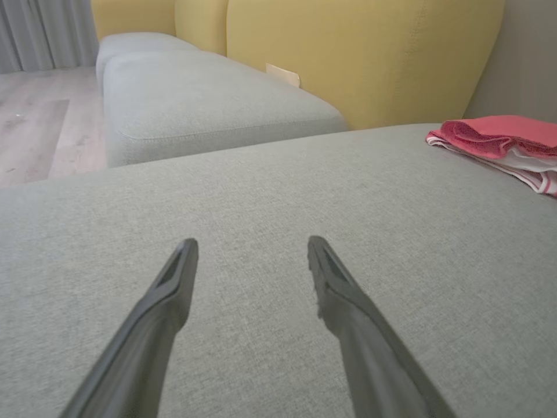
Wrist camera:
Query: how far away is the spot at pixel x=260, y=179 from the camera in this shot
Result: roughly 12.1 inches
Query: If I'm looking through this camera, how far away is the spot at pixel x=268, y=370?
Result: roughly 5.8 inches
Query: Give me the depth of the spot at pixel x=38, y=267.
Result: roughly 7.2 inches
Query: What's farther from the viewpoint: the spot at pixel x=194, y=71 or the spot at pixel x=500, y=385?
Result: the spot at pixel x=194, y=71
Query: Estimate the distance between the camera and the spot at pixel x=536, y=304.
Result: roughly 8.2 inches
